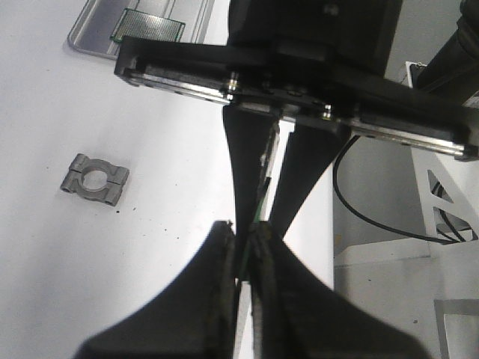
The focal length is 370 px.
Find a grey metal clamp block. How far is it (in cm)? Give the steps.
Position in the image: (108, 194)
Opposite edges: (69, 171), (122, 188)
Size in the image = √((122 - 69)² + (188 - 171)²) = 56 px
True size ≈ 5.4 cm
Depth = focal length · true size / size in the image = 370 · 5.4 / 56 = 35.7 cm
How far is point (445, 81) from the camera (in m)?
0.450
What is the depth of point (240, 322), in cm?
12.9
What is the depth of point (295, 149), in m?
0.154
